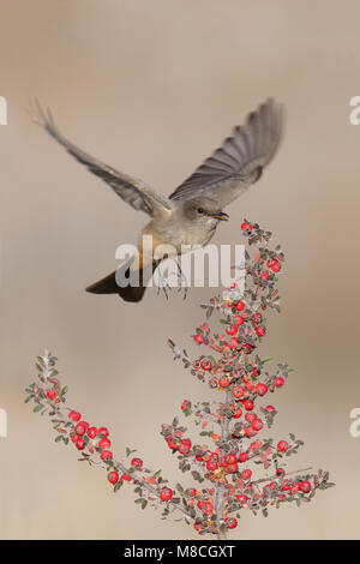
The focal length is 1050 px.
Depth reading at the bird in flight at (187,199)?
~843 millimeters

Estimate how far from the lens point (300,485) is.
~643 millimeters

distance camera point (172,433)
~646 millimeters

Depth of point (251,323) from the viewer?
~651 millimeters

distance from the bird in flight at (187,199) to point (251,323)?
~216 millimeters

distance from camera to point (235,319)?
~647 millimeters

Based on this photo, what's the distance between point (235,319) and point (300,485)?
~109 millimeters

